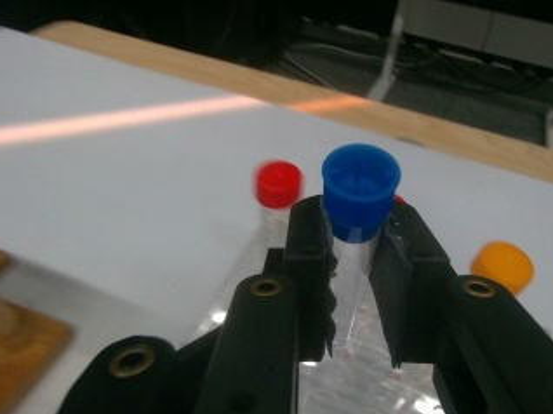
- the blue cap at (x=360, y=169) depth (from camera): 6.9 centimetres.
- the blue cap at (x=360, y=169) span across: 1.2 centimetres.
